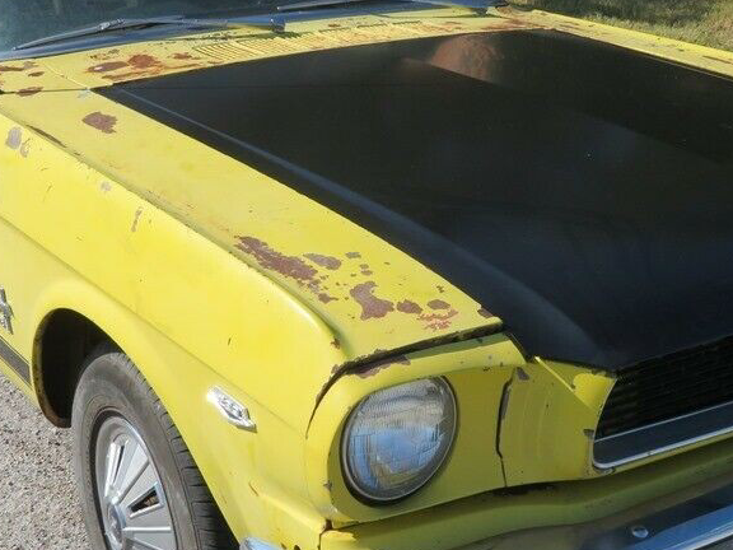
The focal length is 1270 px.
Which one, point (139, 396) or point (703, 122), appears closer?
point (139, 396)

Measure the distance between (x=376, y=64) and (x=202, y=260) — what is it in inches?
46.3

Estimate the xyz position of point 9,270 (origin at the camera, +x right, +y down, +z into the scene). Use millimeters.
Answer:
(-821, -10, 2921)

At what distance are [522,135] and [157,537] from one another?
1.18 meters

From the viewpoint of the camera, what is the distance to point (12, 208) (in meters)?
2.81

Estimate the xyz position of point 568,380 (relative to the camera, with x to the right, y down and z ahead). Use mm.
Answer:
(337, 175, 2124)

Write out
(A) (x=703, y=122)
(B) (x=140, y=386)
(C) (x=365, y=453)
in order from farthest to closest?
(A) (x=703, y=122) > (B) (x=140, y=386) > (C) (x=365, y=453)

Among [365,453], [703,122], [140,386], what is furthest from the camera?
[703,122]

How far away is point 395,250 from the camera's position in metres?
2.28

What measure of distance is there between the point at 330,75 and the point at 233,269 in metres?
1.08

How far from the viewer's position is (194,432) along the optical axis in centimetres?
232

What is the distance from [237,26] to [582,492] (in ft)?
5.87

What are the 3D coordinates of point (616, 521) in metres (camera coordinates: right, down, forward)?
(0.44, 0.44, 2.25)

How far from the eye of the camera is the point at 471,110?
2.99 meters

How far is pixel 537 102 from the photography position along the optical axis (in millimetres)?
3066

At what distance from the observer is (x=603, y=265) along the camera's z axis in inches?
90.1

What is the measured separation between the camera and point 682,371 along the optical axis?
91.7 inches

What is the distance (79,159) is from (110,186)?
0.15 meters

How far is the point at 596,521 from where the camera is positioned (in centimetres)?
224

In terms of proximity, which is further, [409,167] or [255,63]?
[255,63]

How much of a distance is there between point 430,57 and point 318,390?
1596 millimetres

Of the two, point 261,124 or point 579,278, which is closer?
point 579,278

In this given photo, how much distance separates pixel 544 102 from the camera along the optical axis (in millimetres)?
3068
